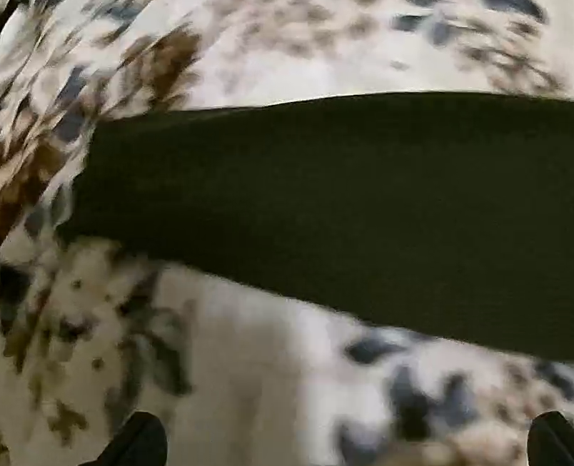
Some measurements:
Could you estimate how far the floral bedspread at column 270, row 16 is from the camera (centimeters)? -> 31.5 cm.
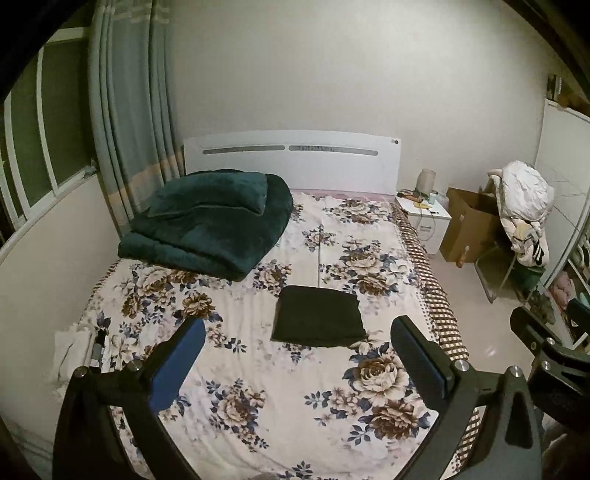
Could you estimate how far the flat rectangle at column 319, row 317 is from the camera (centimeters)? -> 79.8 cm.
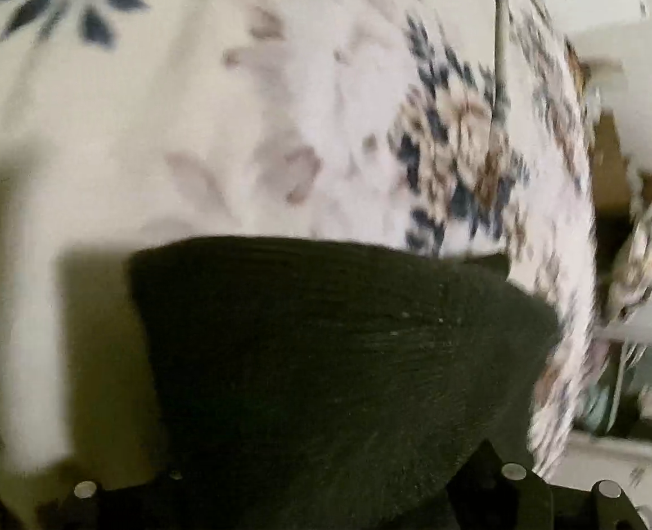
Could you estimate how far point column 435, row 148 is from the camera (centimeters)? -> 19.0 cm.
